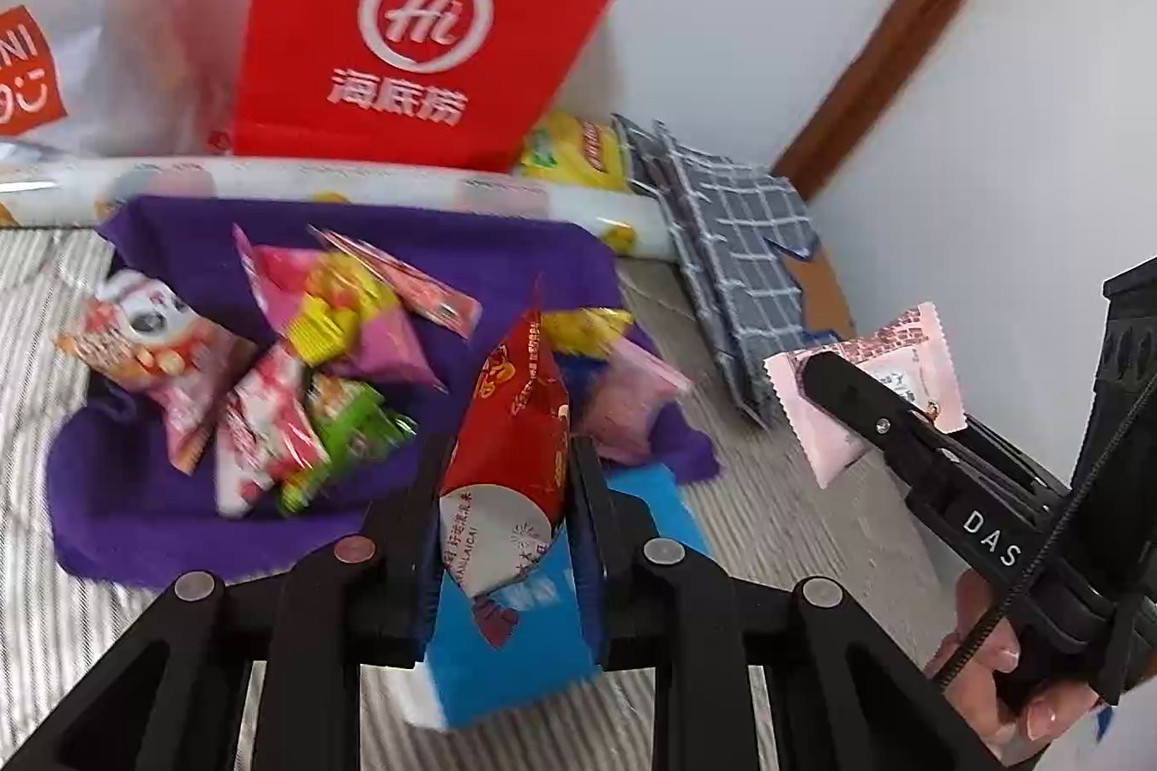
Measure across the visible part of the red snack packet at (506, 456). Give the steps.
True size ≈ 2.3 cm
Opposite edges: (451, 449), (567, 465)
Apparent size = √((567 − 451)² + (465 − 449)²) = 117 px
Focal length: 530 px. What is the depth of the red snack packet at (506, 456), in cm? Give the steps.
Depth = focal length × true size ÷ apparent size = 530 × 2.3 ÷ 117 = 10.4 cm
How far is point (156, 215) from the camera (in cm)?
26.8
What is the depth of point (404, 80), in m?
0.334
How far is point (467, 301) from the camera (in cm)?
35.4
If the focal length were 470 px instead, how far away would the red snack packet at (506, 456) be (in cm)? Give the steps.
Depth = focal length × true size ÷ apparent size = 470 × 2.3 ÷ 117 = 9.2 cm
